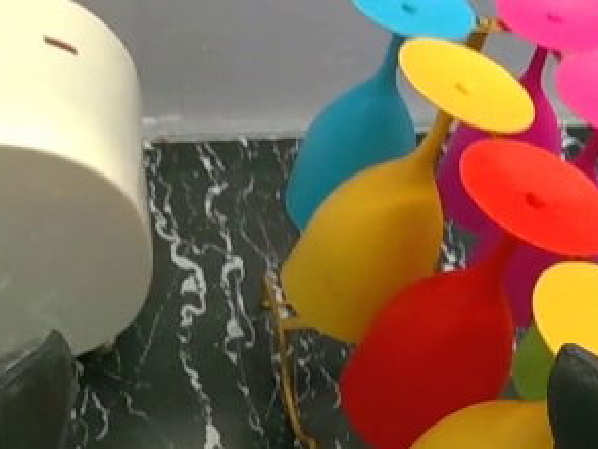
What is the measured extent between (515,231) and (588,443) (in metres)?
0.204

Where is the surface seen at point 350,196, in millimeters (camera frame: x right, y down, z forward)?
(29, -15, 450)

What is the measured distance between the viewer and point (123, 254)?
54.3cm

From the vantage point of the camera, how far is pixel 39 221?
1.656ft

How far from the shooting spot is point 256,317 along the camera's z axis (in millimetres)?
709

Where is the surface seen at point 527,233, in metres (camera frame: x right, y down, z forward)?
(0.093, 0.004, 0.324)

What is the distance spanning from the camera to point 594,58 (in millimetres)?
451

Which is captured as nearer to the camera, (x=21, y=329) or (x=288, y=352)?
(x=21, y=329)

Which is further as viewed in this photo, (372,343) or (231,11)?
(231,11)

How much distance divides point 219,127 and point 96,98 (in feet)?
1.156

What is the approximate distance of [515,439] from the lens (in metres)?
0.331

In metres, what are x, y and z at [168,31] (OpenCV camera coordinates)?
(-0.130, -0.191, 0.806)

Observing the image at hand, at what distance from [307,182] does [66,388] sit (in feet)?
1.257

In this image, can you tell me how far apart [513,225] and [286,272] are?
19.0 centimetres

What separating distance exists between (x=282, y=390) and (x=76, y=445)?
167 millimetres

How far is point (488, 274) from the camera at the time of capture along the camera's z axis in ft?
1.241

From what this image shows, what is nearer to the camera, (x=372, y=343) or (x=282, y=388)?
(x=372, y=343)

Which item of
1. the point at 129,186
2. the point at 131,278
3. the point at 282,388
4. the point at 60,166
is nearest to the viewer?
the point at 60,166

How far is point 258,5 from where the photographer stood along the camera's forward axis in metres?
0.809

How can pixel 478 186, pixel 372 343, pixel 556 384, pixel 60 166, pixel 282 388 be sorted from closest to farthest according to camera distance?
pixel 556 384, pixel 478 186, pixel 372 343, pixel 60 166, pixel 282 388

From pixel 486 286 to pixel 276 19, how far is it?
0.516 metres

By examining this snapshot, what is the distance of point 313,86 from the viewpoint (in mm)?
896

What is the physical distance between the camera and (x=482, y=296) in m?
0.383
